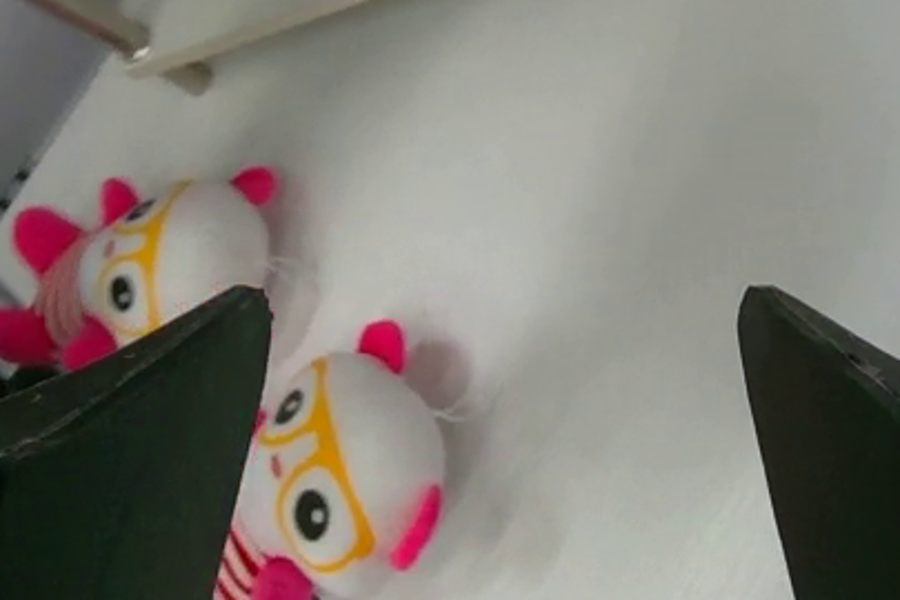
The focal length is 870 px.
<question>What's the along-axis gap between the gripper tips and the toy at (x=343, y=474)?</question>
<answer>81 mm</answer>
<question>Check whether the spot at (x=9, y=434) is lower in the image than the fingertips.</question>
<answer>yes</answer>
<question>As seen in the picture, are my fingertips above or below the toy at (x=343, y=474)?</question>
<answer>above</answer>
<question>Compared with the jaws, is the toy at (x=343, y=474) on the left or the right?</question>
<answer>left</answer>
